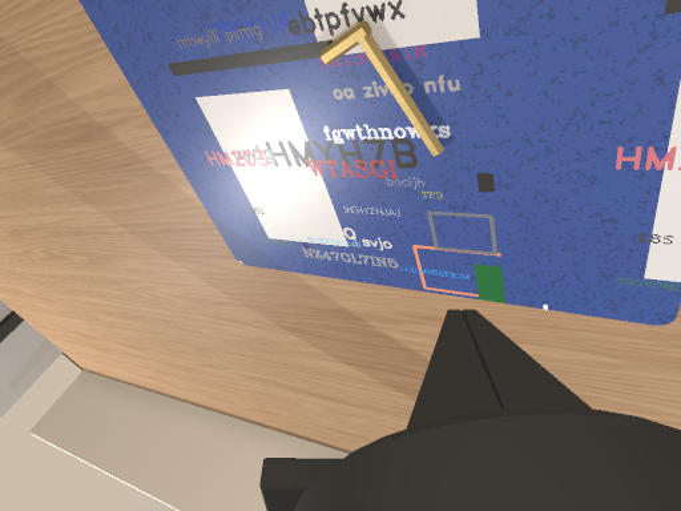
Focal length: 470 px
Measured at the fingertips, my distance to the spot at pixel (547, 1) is 17.1 cm.
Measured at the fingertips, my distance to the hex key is 18.3 cm.
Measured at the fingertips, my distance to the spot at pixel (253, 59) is 24.9 cm.
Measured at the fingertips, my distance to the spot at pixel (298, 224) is 29.7 cm.
